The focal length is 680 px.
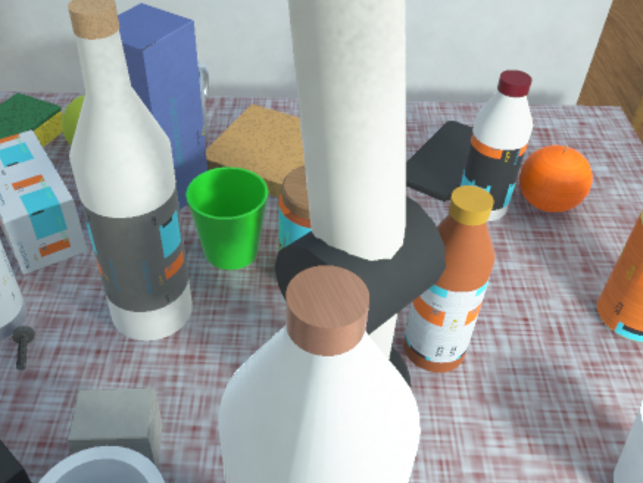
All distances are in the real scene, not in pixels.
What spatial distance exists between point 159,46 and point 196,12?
41.8cm

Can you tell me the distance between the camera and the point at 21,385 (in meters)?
0.57

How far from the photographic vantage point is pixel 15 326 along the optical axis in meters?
0.61

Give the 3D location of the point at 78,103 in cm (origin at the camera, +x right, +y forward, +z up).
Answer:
(-27.9, 76.3, 15.8)

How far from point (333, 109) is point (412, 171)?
1.449 feet

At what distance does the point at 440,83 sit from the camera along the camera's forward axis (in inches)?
42.33

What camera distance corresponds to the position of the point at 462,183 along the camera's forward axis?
2.436 ft

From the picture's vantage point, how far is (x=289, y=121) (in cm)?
83.4

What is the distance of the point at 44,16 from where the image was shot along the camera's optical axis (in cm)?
99.0

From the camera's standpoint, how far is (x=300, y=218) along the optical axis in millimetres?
593

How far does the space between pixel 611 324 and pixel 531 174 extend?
180mm

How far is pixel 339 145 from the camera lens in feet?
1.23

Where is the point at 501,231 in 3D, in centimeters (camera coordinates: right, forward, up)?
(19.2, 73.7, 1.0)

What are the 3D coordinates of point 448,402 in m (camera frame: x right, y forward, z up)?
(0.107, 0.578, -0.136)

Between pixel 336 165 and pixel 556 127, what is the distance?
0.59 meters

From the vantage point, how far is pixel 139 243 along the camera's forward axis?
527 millimetres
